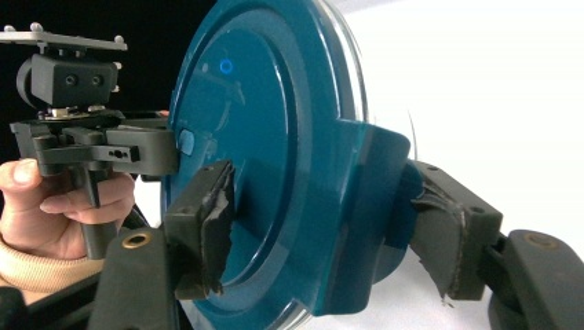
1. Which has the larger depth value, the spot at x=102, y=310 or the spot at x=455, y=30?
spot at x=455, y=30
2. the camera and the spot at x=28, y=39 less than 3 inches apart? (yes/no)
no
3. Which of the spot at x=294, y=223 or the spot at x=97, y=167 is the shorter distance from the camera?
spot at x=294, y=223
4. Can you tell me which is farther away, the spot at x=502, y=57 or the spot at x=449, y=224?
spot at x=502, y=57
